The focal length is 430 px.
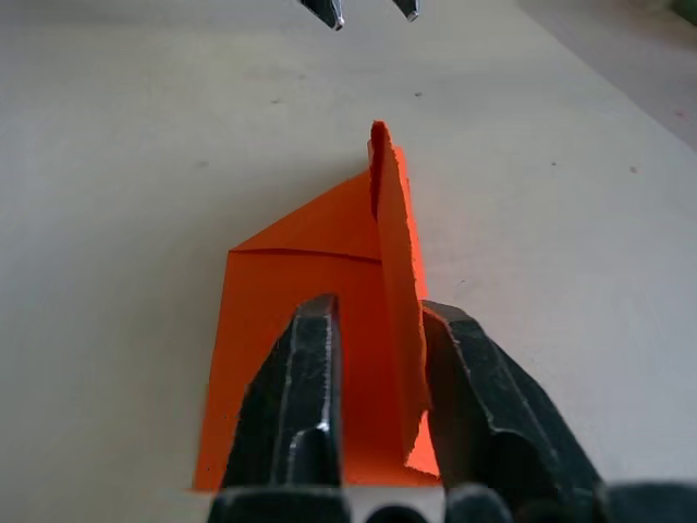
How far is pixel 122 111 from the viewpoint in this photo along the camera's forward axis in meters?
0.182

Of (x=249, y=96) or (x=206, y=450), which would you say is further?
(x=249, y=96)

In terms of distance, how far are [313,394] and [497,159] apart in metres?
0.168

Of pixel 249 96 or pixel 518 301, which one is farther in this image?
pixel 249 96

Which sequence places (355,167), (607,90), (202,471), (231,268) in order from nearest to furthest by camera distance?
(202,471)
(231,268)
(355,167)
(607,90)

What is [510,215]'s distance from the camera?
0.586 ft

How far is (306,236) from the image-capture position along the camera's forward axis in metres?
0.149

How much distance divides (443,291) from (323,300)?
71mm

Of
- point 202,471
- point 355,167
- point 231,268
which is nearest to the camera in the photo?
point 202,471

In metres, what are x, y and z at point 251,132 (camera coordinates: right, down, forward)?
(-0.043, -0.055, 0.189)

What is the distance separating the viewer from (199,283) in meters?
0.138

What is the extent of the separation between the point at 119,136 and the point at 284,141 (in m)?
0.067

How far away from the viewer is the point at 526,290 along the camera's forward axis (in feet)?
0.513

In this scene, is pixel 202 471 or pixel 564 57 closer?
pixel 202 471

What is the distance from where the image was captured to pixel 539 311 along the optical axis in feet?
0.496

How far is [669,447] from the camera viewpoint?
0.126 metres

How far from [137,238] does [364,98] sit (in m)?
0.128

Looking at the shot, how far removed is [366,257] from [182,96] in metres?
0.120

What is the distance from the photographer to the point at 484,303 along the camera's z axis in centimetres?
15.0

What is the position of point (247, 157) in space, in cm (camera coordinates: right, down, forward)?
(-4.2, -4.1, 17.8)

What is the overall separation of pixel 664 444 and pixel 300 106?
0.628 feet

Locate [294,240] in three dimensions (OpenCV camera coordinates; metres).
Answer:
(-0.019, -0.006, 0.148)

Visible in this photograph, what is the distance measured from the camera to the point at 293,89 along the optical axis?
213 mm
